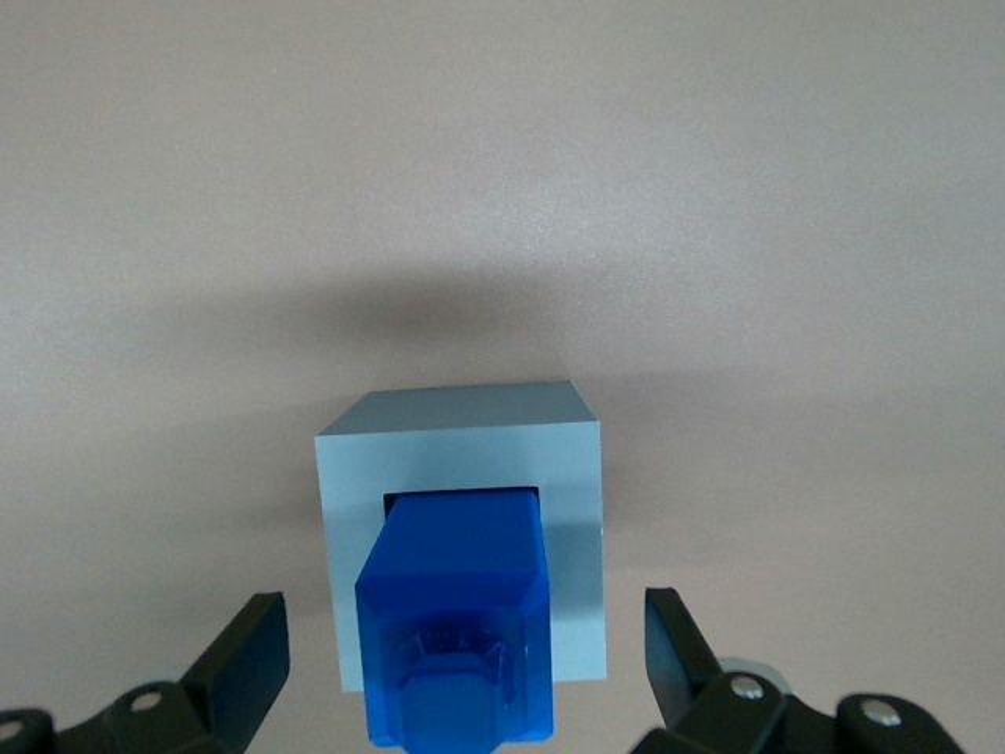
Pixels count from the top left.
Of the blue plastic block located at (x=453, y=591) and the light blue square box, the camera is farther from the light blue square box.
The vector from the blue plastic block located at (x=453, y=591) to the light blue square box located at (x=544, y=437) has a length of 6.5 centimetres.
